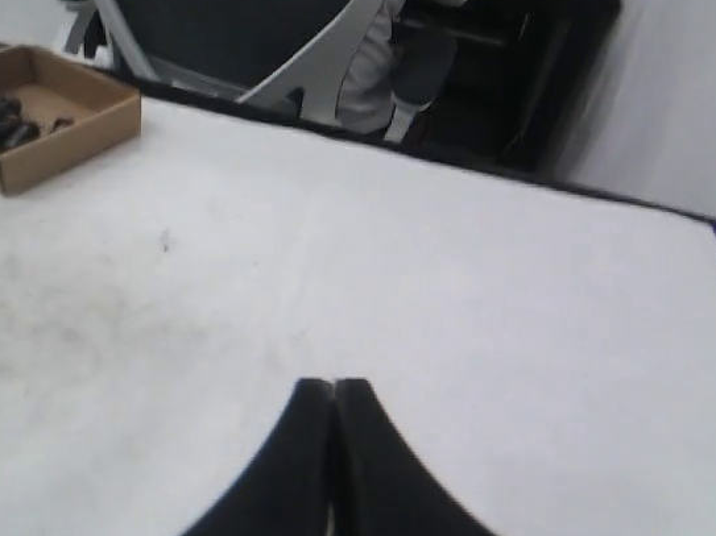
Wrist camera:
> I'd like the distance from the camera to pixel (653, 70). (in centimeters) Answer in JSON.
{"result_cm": 100.9}
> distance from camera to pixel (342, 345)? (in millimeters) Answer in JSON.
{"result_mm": 467}
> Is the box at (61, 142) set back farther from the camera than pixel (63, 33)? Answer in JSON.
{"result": false}
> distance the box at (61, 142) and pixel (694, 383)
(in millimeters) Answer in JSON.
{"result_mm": 540}
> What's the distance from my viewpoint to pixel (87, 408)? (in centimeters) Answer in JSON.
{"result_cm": 39.1}
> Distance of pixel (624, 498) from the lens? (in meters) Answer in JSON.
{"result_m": 0.417}
